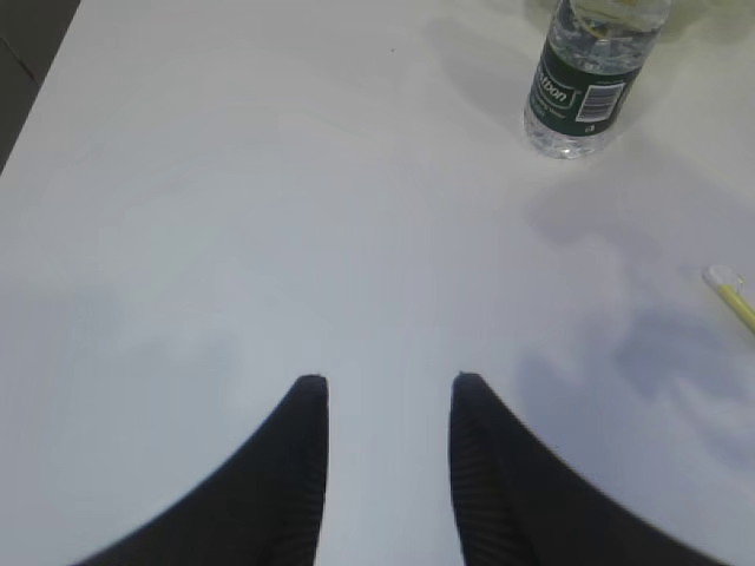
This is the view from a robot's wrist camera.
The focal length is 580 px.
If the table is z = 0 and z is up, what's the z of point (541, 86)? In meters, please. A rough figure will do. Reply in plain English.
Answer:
Its height is 0.05 m.
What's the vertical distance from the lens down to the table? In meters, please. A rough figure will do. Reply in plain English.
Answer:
It's 0.32 m up.
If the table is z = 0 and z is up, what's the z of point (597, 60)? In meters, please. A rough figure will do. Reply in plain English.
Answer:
Its height is 0.09 m.
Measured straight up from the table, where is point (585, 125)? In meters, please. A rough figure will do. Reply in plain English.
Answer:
It's 0.04 m up.
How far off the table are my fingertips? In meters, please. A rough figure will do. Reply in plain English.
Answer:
The drop is 0.20 m.
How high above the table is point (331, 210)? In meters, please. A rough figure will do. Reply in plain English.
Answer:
It's 0.00 m up.
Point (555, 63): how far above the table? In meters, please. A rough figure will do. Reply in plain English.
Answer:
Its height is 0.07 m.
